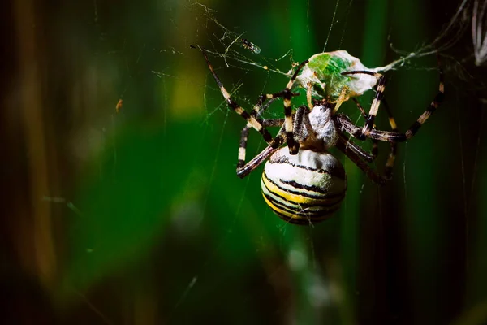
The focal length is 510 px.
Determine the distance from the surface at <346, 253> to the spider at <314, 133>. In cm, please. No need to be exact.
3 centimeters
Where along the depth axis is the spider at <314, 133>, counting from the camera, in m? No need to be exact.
0.07 meters
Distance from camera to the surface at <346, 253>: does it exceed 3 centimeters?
Yes
